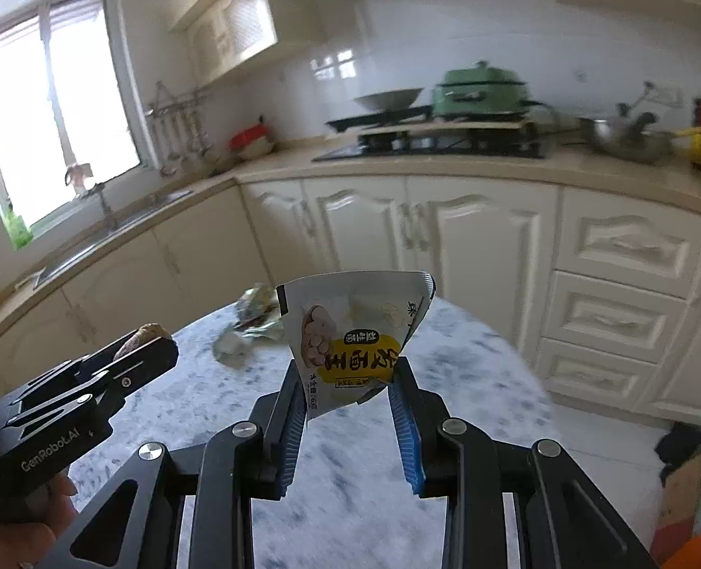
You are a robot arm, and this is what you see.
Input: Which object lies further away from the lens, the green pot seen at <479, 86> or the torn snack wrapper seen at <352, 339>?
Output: The green pot is further.
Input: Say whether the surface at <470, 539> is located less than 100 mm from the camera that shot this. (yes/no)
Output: yes
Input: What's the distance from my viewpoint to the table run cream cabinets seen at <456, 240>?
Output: 81.9 cm.
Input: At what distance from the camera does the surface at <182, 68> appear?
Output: 135.3 cm.
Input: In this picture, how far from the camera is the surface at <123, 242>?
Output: Its depth is about 94.1 cm.
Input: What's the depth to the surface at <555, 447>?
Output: Roughly 6.2 cm.
